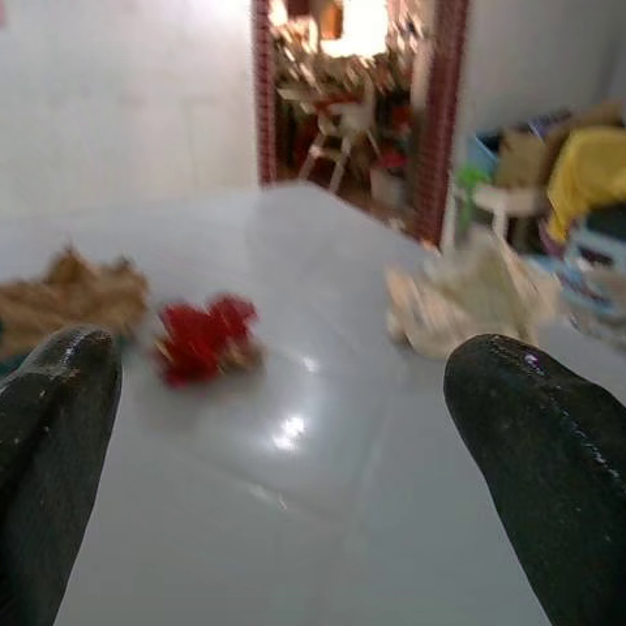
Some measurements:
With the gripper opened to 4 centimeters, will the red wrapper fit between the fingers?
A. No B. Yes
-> A
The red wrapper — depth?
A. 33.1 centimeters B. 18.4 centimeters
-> A
